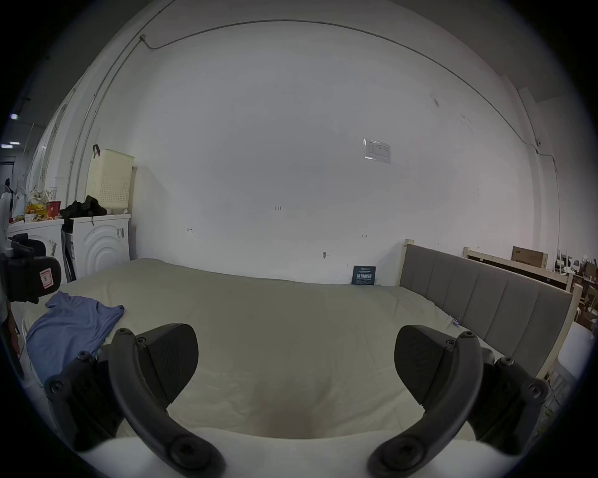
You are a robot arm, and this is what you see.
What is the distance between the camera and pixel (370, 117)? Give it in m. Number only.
1.08
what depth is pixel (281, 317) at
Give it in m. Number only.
0.66
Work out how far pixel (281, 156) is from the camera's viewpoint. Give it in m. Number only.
1.10
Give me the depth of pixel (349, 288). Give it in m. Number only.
1.03
